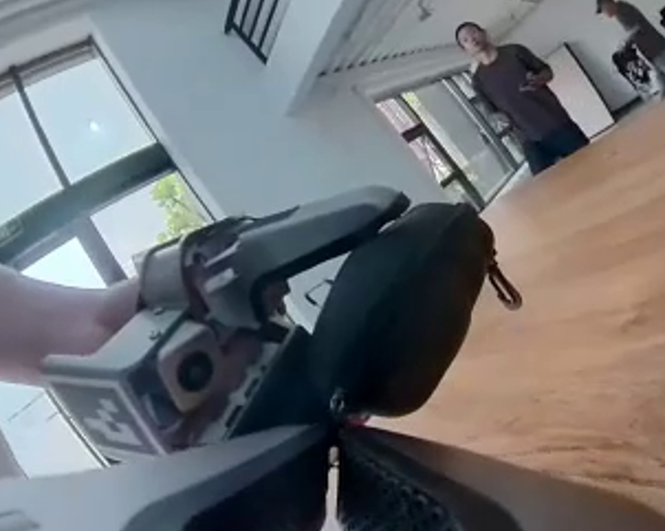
Depth-wise, the spot at column 377, row 23 exceeds the case located at column 397, row 313 by 2.70 m.
Between the case located at column 397, row 313 and the spot at column 126, row 51, the distance is 3.73 m.
The spot at column 377, row 23 and the spot at column 34, row 267 are 3.71 m apart.
